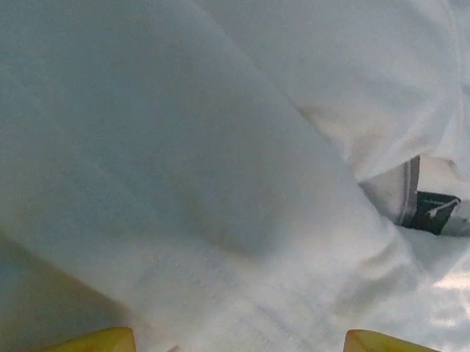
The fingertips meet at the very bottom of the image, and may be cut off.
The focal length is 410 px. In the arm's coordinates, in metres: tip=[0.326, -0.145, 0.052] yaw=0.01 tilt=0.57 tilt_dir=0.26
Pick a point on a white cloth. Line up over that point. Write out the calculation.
White cloth: at (113, 104)
Spot straight below the gripper: (172, 278)
Gap right in the picture ≈ -0.017 m
Gap up in the picture ≈ 0.055 m
Picture right, in the arm's axes = (cos(yaw), sin(yaw)) = (cos(0.01), sin(0.01)) = (1.000, 0.010)
Picture up, in the arm's axes = (-sin(yaw), cos(yaw)) = (-0.010, 1.000)
Move = gap right × picture right + gap up × picture up = -0.017 × (1.000, 0.010) + 0.055 × (-0.010, 1.000) = (-0.018, 0.055) m
Target = tip + move = (0.326, -0.145) + (-0.018, 0.055) = (0.308, -0.090) m
Length of the move = √((-0.018)² + 0.055²) = 0.058 m
Lined up before moving (within 0.02 m)? 0.058 ≥ 0.02, so no
